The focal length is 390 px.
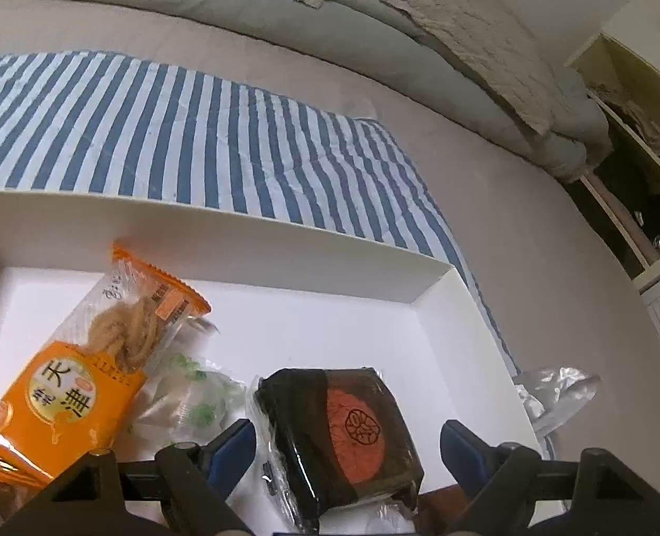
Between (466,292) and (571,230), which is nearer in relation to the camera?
(466,292)

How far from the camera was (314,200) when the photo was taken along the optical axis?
0.331 metres

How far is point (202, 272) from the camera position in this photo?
22.3cm

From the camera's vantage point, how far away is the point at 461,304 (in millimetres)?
287

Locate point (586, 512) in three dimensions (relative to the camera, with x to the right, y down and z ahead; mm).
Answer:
(49, 44, 52)

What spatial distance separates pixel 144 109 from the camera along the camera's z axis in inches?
12.35

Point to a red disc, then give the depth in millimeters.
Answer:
(344, 430), 169 millimeters

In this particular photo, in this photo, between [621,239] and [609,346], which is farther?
[621,239]

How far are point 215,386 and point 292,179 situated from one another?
0.220 m

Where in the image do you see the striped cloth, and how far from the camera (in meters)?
(192, 132), 0.327 meters

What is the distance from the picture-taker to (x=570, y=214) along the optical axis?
39.29 inches

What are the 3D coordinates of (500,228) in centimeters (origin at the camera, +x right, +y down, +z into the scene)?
(27.6, -7.2, 59.8)

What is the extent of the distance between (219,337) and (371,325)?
0.116 m

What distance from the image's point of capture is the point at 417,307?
1.046ft

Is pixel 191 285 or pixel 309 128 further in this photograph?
pixel 309 128

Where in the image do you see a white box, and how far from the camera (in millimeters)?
(433, 273), 300 millimeters

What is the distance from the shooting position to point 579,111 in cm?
103.7

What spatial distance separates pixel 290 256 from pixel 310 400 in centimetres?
9.9

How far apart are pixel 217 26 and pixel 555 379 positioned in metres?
0.761

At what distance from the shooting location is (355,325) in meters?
0.272

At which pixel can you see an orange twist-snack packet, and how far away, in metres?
[87,373], 0.125 metres
